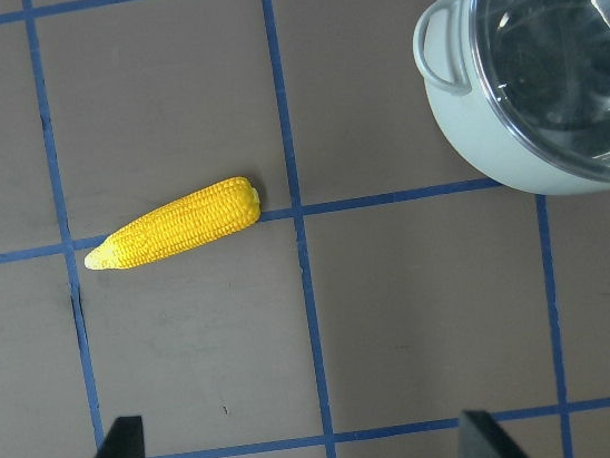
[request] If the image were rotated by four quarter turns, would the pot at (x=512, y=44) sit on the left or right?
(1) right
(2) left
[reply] (1)
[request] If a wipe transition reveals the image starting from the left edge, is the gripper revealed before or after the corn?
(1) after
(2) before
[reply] (1)
